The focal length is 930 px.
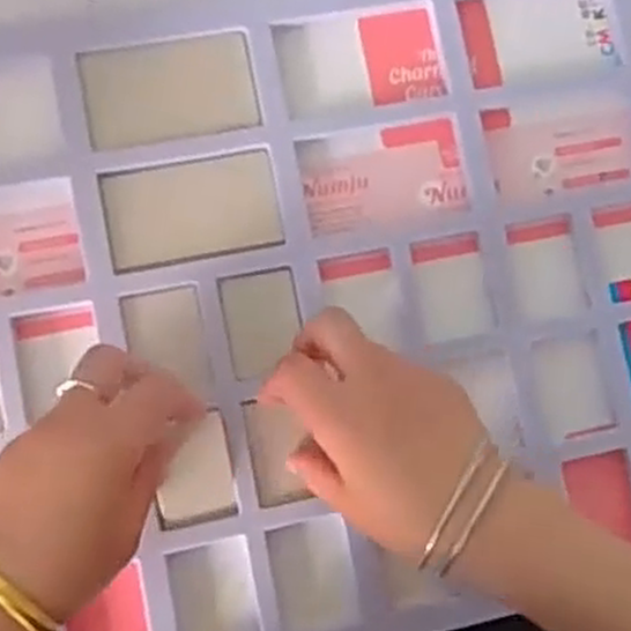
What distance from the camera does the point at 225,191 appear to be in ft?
1.628

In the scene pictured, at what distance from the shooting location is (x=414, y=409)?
0.413 metres

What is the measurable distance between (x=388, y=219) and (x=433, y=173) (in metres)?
0.037

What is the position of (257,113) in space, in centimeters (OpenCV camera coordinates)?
(-3.1, -10.8, 49.4)

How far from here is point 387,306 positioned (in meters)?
0.493

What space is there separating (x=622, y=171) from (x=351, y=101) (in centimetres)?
15.8

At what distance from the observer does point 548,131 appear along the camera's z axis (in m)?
0.515

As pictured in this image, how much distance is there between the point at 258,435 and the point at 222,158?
0.147 meters

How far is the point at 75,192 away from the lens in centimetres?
48.5

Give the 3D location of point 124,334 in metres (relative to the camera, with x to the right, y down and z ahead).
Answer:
(-0.098, 0.010, 0.483)

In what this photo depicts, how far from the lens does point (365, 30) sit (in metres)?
0.509

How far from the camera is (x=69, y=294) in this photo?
1.584 feet

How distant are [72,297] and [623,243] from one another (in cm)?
29.9

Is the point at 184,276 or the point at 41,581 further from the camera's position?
the point at 184,276

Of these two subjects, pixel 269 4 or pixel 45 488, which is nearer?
pixel 45 488

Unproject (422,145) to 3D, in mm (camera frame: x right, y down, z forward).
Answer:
(59, -95, 510)

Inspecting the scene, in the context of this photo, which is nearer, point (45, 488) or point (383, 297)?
point (45, 488)

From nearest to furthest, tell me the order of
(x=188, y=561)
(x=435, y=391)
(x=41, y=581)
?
(x=41, y=581) < (x=435, y=391) < (x=188, y=561)

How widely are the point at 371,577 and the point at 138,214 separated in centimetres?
22.3

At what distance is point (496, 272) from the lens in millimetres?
498

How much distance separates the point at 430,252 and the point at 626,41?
0.171 meters

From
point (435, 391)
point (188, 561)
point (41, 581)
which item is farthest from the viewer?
point (188, 561)

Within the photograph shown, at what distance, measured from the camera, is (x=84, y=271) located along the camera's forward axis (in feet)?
1.580
